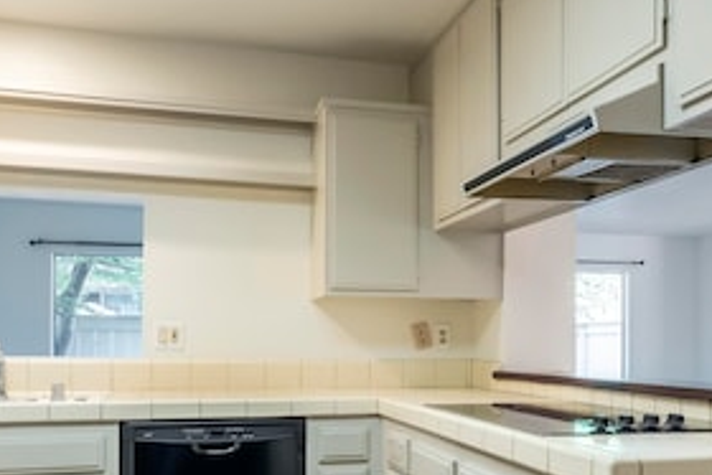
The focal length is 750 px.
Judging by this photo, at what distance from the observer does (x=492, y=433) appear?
1707 mm

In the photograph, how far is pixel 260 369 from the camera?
10.4 ft

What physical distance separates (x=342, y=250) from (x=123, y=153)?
37.7 inches

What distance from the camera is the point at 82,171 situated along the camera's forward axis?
120 inches

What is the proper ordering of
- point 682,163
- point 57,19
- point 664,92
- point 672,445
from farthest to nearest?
1. point 57,19
2. point 682,163
3. point 664,92
4. point 672,445

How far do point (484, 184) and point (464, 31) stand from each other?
2.50ft

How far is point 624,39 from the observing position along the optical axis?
1826 mm

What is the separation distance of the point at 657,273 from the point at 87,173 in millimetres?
6306

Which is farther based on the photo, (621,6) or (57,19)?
(57,19)

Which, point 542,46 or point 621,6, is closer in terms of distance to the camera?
point 621,6

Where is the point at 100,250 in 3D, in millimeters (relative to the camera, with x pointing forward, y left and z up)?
(5104, 1703, -110)

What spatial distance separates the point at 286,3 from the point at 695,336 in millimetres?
6342

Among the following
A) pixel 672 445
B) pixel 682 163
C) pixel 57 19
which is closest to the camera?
pixel 672 445

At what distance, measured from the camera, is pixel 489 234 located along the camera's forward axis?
10.5 ft

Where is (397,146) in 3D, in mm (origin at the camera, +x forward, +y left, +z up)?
(3124, -174, 354)

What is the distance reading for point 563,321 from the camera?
322 cm

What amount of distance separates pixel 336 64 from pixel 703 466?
2.53 metres

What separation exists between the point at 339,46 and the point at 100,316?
2.86 m

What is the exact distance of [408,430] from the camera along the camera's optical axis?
2377mm

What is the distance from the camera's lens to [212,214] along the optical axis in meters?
3.24

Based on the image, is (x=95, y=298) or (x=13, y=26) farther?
(x=95, y=298)

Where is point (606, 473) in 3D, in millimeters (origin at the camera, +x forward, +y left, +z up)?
(1232, -433, -408)

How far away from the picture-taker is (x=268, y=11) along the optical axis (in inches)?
117
